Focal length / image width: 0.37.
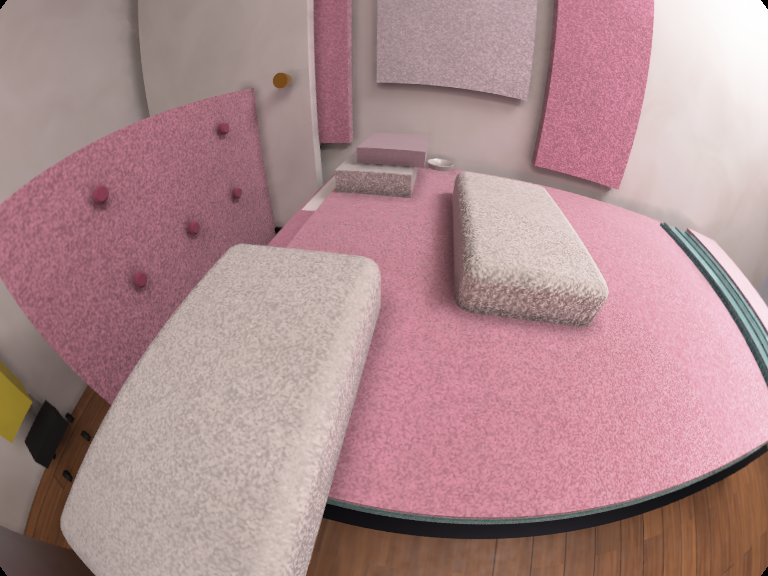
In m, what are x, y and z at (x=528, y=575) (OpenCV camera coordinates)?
(0.443, 0.881, 0.471)

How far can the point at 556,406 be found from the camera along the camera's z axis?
12.66 inches

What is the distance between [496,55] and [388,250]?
0.823 meters

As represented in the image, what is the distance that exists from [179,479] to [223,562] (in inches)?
3.36

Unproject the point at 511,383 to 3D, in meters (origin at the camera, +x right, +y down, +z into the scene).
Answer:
(0.177, 0.132, 0.355)

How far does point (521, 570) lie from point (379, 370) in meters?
0.873

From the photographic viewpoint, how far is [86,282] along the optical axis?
396mm

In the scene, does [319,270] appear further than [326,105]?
No

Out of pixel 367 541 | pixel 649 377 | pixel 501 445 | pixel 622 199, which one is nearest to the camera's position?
pixel 501 445

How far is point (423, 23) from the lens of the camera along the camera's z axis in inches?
26.46

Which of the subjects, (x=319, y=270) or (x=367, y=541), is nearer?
(x=319, y=270)

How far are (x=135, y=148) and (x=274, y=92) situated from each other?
60.0 cm

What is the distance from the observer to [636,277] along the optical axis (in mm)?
543

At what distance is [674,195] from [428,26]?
1340mm

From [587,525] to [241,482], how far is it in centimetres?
73.4

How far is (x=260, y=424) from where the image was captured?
0.223m

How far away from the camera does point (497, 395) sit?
34.2 cm

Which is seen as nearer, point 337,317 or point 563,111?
point 337,317

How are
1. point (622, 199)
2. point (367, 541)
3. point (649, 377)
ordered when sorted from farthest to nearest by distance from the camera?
point (622, 199)
point (367, 541)
point (649, 377)

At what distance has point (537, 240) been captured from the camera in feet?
1.527

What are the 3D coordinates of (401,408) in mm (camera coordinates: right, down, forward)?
(22, 149, 333)

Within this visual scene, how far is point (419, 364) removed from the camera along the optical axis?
382mm

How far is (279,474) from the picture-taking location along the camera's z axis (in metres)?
0.191
